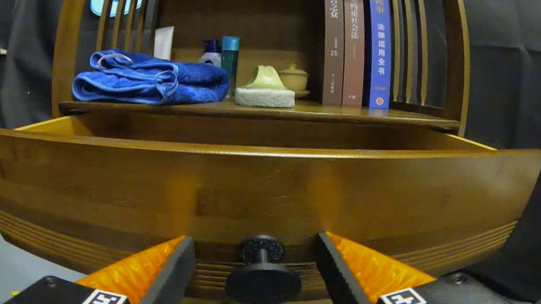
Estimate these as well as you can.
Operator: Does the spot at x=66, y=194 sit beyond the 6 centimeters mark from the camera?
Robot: yes
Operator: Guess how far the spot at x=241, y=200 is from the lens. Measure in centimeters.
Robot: 13.5 centimeters
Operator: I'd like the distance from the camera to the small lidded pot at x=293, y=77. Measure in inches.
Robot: 19.4 inches
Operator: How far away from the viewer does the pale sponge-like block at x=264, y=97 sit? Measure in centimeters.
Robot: 29.6 centimeters
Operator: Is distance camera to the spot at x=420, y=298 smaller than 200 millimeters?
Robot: yes
